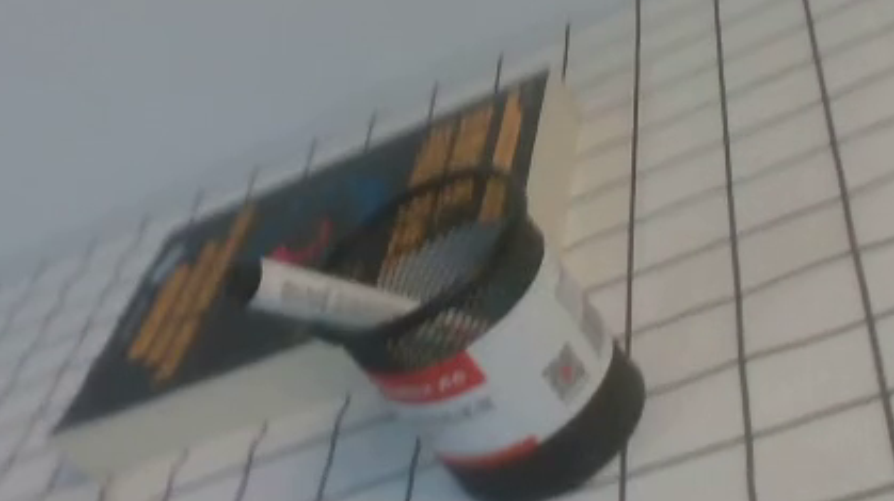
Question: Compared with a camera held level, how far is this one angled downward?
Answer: About 27°

